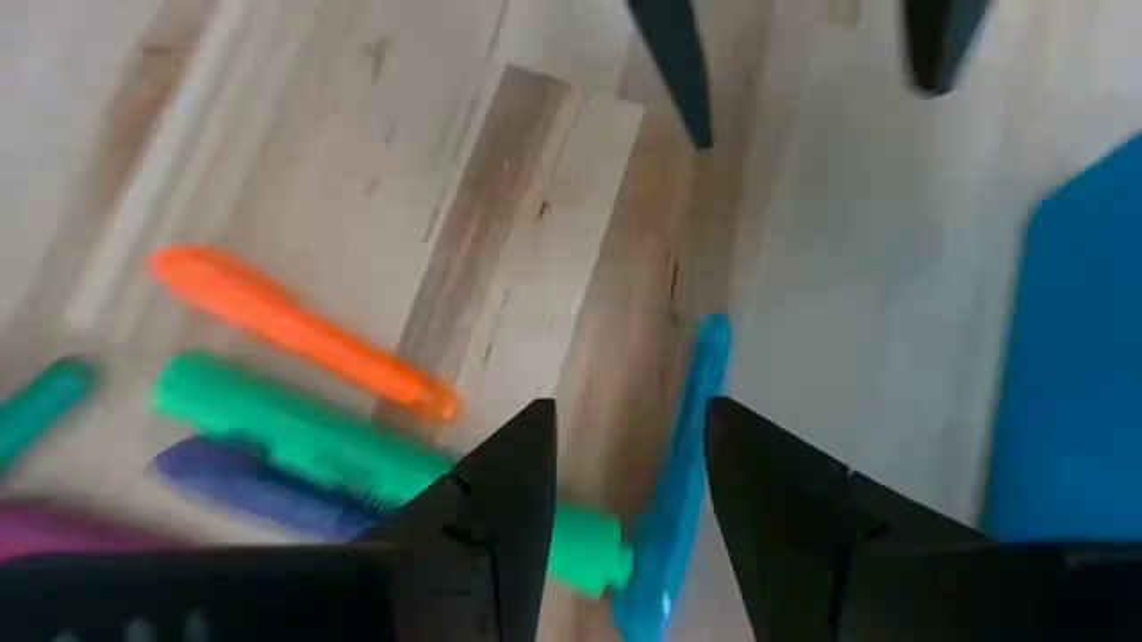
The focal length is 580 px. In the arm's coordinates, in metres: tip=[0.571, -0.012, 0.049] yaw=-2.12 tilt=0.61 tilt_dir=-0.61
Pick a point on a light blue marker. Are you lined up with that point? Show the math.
Light blue marker: at (675, 468)
Going straight down, the gripper lands at: (614, 432)
Error right in the image ≈ 0.015 m
Error up in the image ≈ -0.009 m
Image right, in the arm's axes = (cos(yaw), sin(yaw)) = (cos(-2.12), sin(-2.12)) = (-0.522, -0.853)
Image up, in the arm's axes = (-sin(yaw), cos(yaw)) = (0.853, -0.522)
Move = error right × image right + error up × image up = 0.015 × (-0.522, -0.853) + (-0.009) × (0.853, -0.522) = (-0.016, -0.008) m
Target = tip + move = (0.571, -0.012) + (-0.016, -0.008) = (0.555, -0.020) m
Distance to move = √((-0.016)² + (-0.008)²) = 0.018 m
Lined up (within 0.02 m)? 0.018 < 0.02, so yes
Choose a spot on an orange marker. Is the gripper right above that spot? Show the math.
Orange marker: at (293, 325)
Going straight down, the gripper lands at: (614, 432)
Error right in the image ≈ -0.083 m
Error up in the image ≈ 0.025 m
Image right, in the arm's axes = (cos(yaw), sin(yaw)) = (cos(-2.12), sin(-2.12)) = (-0.522, -0.853)
Image up, in the arm's axes = (-sin(yaw), cos(yaw)) = (0.853, -0.522)
Move = error right × image right + error up × image up = -0.083 × (-0.522, -0.853) + 0.025 × (0.853, -0.522) = (0.065, 0.058) m
Target = tip + move = (0.571, -0.012) + (0.065, 0.058) = (0.636, 0.046) m
Distance to move = √(0.065² + 0.058²) = 0.087 m
Lined up (within 0.02 m)? 0.087 ≥ 0.02, so no
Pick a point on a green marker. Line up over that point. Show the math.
Green marker: at (366, 459)
Going straight down, the gripper lands at: (614, 432)
Error right in the image ≈ -0.061 m
Error up in the image ≈ -0.008 m
Image right, in the arm's axes = (cos(yaw), sin(yaw)) = (cos(-2.12), sin(-2.12)) = (-0.522, -0.853)
Image up, in the arm's axes = (-sin(yaw), cos(yaw)) = (0.853, -0.522)
Move = error right × image right + error up × image up = -0.061 × (-0.522, -0.853) + (-0.008) × (0.853, -0.522) = (0.025, 0.056) m
Target = tip + move = (0.571, -0.012) + (0.025, 0.056) = (0.596, 0.044) m
Distance to move = √(0.025² + 0.056²) = 0.061 m
Lined up before the move (within 0.02 m)? 0.061 ≥ 0.02, so no
